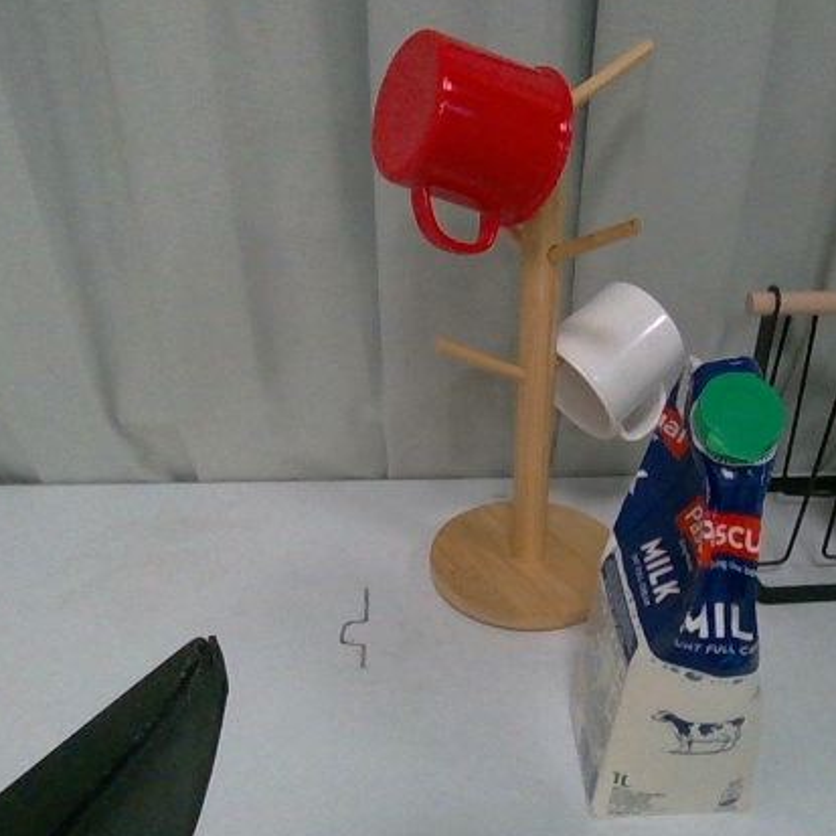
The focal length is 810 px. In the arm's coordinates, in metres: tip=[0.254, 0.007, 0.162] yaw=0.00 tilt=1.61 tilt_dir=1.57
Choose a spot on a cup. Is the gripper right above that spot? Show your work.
Cup: pixel (470, 120)
Going straight down, the gripper lands: below the image
Offset right in the image ≈ -0.007 m
Offset up in the image ≈ 0.281 m
Image right, in the arm's axes = (cos(yaw), sin(yaw)) = (cos(0.00), sin(0.00)) = (1.000, 0.000)
Image up, in the arm's axes = (-sin(yaw), cos(yaw)) = (0.000, 1.000)
Move = offset right × image right + offset up × image up = -0.007 × (1.000, 0.000) + 0.281 × (0.000, 1.000) = (-0.007, 0.281) m
Target = tip + move = (0.254, 0.007) + (-0.007, 0.281) = (0.247, 0.288) m
Length of the move = √((-0.007)² + 0.281²) = 0.281 m
Lined up (within 0.02 m)? 0.281 ≥ 0.02, so no
